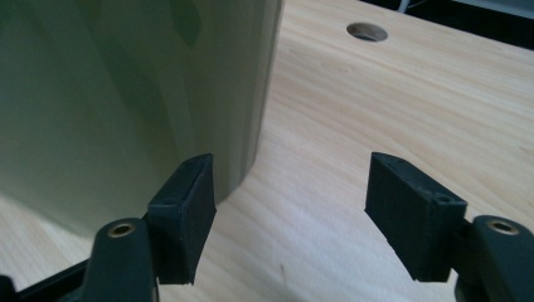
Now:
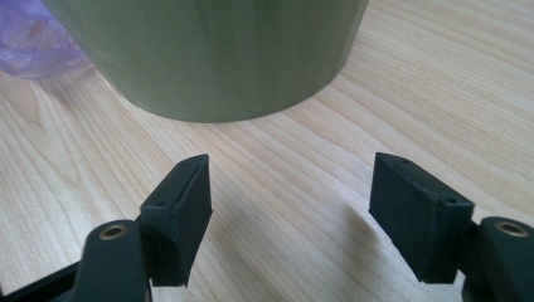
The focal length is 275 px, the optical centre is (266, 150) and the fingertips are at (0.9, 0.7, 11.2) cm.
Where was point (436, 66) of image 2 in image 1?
[316, 153]
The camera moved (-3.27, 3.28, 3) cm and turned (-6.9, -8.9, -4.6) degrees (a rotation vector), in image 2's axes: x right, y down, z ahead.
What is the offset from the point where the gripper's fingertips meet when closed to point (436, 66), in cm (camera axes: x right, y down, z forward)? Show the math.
Same point in image 1: (316, 153)
Lens distortion: small
Corrected for the turn = (316, 153) rotated by (6.9, 8.9, 4.6) degrees = (363, 125)
Disparity in x = 363 - 436 = -73 px
Pixels from centre = 363 - 266 = 97 px
Depth = (focal length · move right - pixels from centre · move ahead) / disparity = (275 · (-3.27) - 97 · 3) / (-73) = (-899.25 - 291) / (-73) = -1190.25 / (-73) = 16.3 cm
Right of the camera ≈ 10.2 cm
Down from the camera ≈ -5.1 cm
Offset = (right, down, depth) - fingertips = (10.2, -5.1, 16.3) - (0.9, 0.7, 11.2) = (9.3, -5.8, 5.1) cm
Between the fingers? no
